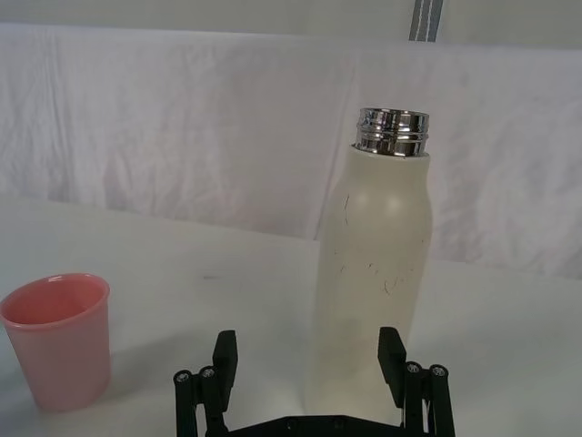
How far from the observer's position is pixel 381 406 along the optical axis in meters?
0.237

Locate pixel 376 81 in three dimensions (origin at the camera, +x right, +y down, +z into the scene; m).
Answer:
(0.126, -0.217, 0.542)

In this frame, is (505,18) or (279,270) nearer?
(279,270)

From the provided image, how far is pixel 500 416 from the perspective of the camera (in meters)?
0.285

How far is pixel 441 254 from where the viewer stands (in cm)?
61.4

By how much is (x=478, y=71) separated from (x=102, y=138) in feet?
2.150

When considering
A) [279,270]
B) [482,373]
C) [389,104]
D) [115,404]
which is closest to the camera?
[115,404]

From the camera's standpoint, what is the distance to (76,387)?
0.260 meters

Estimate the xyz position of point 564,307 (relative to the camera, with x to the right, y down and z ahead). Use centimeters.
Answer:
(33.7, 10.3, 44.2)

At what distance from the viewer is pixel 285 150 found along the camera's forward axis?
60.6 cm

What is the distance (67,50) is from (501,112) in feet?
2.408

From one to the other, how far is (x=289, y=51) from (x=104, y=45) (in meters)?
0.332

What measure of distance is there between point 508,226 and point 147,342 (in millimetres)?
556

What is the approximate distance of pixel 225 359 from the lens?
0.156 meters

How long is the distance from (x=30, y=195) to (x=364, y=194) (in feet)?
2.676

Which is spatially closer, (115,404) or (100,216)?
(115,404)

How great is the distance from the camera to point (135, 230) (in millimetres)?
576

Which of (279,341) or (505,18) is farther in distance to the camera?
(505,18)

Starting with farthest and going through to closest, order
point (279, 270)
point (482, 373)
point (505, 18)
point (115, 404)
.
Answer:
point (505, 18), point (279, 270), point (482, 373), point (115, 404)

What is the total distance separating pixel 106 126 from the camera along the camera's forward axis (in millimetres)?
665

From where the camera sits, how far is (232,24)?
79.4 centimetres

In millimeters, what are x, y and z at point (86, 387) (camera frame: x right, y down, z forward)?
(-156, 123, 267)

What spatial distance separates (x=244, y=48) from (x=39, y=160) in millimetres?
487
